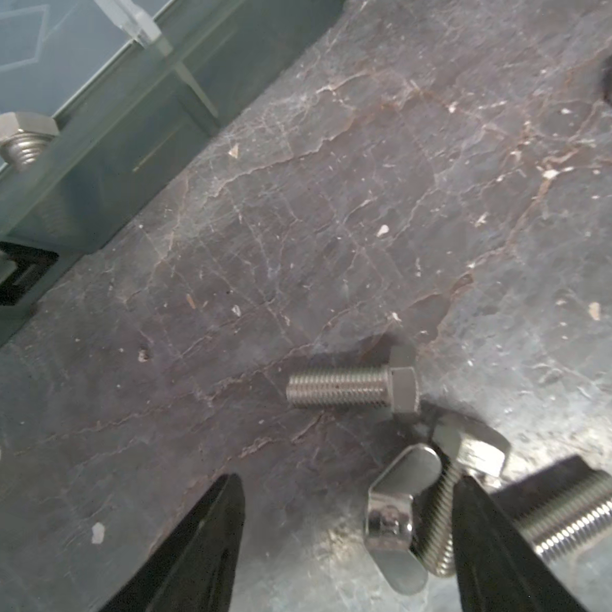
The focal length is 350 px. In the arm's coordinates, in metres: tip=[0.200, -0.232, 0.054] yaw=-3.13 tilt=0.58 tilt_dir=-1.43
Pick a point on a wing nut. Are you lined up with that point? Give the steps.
Wing nut: at (398, 515)
Where the gripper would land: (349, 446)
Offset right in the image ~ 0.018 m
Offset up in the image ~ -0.017 m
Image right, in the arm's axes = (cos(yaw), sin(yaw)) = (cos(-3.13), sin(-3.13)) = (-1.000, -0.012)
Image up, in the arm's axes = (-sin(yaw), cos(yaw)) = (0.012, -1.000)
Move = offset right * image right + offset up * image up = 0.018 * (-1.000, -0.012) + (-0.017) * (0.012, -1.000) = (-0.018, 0.017) m
New position = tip + move = (0.200, -0.232) + (-0.018, 0.017) = (0.182, -0.215) m
Distance to move = sqrt((-0.018)**2 + 0.017**2) = 0.025 m
Lined up (within 0.02 m)? 0.025 >= 0.02, so no
